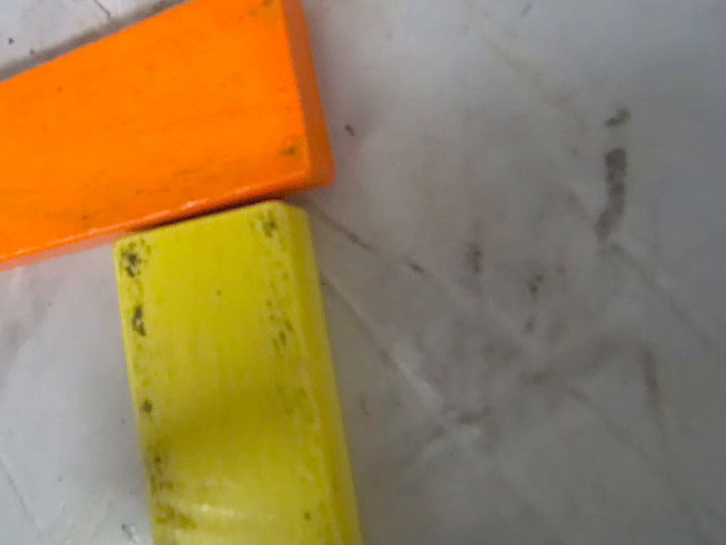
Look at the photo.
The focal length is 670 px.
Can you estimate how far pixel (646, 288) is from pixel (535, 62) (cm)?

Roughly 3.1 cm.

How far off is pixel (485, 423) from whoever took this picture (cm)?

About 10.1 cm.

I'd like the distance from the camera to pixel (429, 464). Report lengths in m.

It's 0.102 m away.

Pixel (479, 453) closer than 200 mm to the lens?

Yes.

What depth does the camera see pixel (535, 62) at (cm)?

About 10.0 cm.

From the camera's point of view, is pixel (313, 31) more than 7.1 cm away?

Yes.

